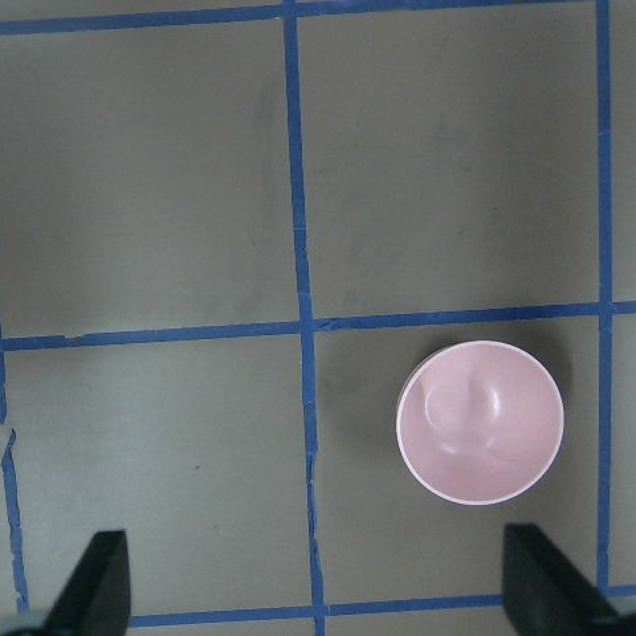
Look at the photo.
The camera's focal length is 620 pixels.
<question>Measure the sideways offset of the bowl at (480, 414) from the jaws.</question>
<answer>About 15.4 cm right.</answer>
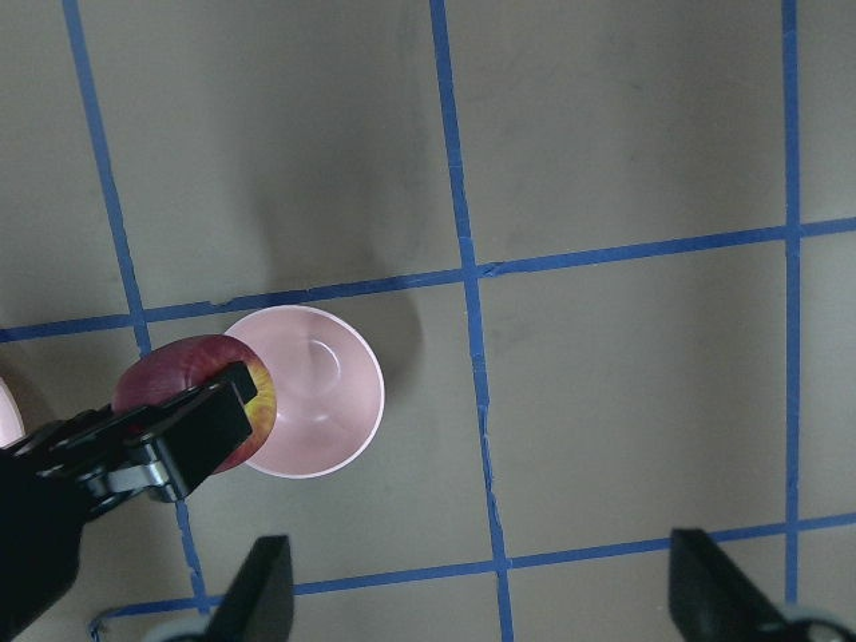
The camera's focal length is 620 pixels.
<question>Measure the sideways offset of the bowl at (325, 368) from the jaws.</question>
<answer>About 9.2 cm left.</answer>
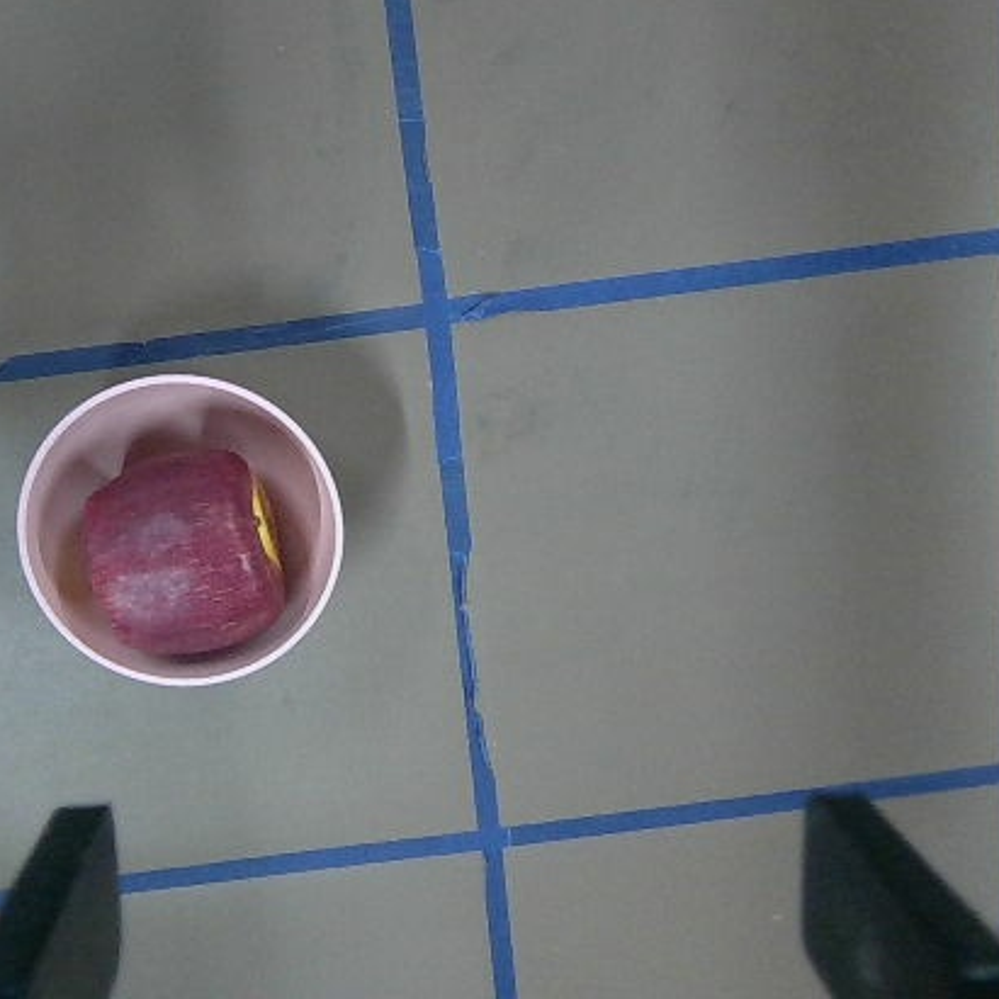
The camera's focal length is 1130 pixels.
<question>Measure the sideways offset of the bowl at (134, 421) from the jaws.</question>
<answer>About 11.0 cm left.</answer>
